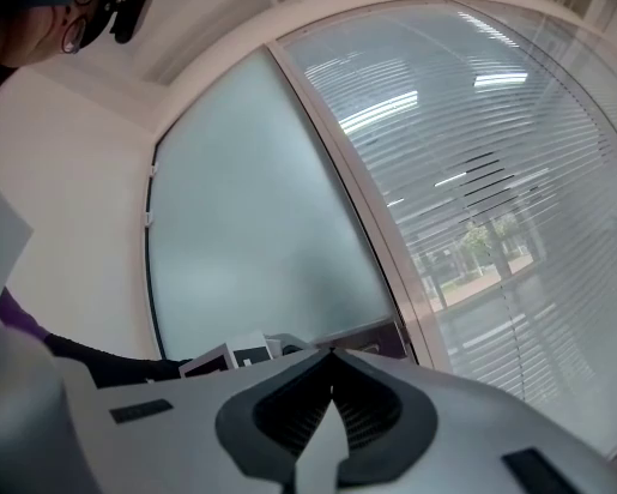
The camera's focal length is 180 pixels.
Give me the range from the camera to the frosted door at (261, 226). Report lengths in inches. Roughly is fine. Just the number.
19
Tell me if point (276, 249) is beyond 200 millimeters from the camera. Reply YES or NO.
YES
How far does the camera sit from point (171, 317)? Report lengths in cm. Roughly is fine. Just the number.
61
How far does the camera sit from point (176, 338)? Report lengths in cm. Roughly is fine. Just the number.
58
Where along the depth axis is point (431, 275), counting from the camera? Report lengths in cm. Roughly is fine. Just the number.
30
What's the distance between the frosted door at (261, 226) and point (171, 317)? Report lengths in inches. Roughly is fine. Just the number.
21
